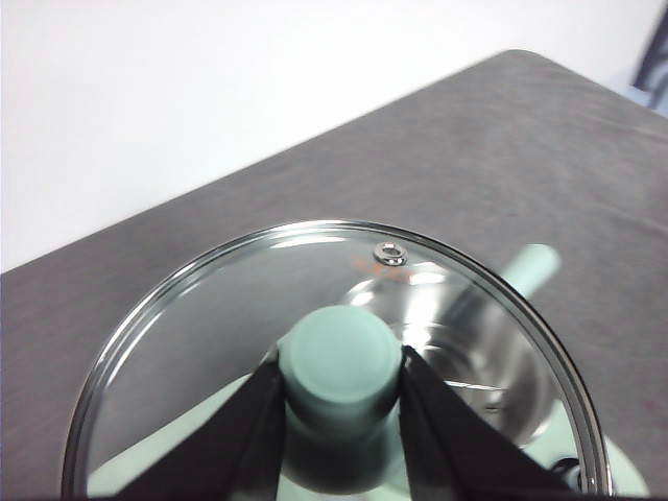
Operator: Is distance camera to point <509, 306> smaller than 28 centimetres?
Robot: yes
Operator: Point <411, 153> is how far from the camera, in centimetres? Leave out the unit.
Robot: 68.7
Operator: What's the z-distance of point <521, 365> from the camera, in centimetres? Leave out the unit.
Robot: 16.6
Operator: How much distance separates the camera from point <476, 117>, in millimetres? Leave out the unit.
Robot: 746
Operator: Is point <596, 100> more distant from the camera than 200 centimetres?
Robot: no
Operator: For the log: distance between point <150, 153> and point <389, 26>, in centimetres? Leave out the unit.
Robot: 37.5
